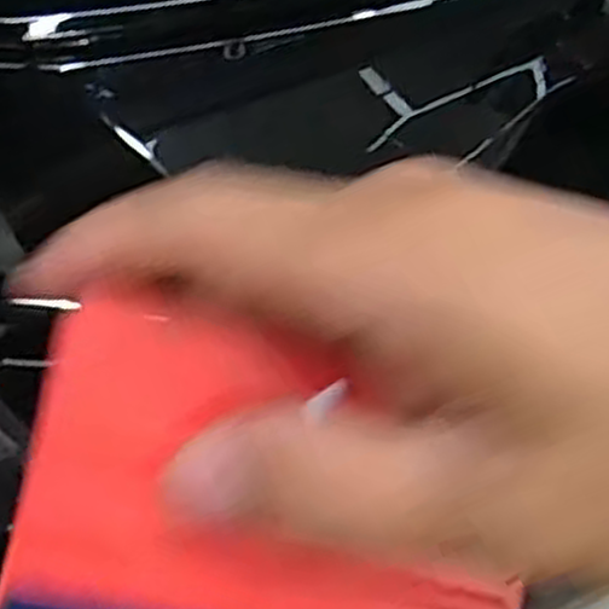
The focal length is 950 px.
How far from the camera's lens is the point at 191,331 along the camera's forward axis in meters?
0.179

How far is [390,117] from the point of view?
0.799m

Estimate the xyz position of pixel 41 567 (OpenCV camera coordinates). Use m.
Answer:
(-0.049, 0.048, 0.180)

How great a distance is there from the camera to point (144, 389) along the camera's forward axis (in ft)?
0.591

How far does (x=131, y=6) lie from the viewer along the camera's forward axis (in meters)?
0.243

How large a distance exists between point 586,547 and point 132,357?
0.272ft

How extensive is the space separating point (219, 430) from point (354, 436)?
0.025 metres

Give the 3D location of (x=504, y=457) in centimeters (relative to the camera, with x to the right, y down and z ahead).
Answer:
(3.1, 2.3, 15.9)

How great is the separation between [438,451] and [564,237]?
0.043 meters

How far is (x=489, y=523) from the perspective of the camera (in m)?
0.160

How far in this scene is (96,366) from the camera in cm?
17.9

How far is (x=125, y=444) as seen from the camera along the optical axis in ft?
0.594

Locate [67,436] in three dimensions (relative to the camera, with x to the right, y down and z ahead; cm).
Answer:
(-4.5, 2.5, 17.9)

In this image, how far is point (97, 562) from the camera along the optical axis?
0.183 meters

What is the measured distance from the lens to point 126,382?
18.0 cm
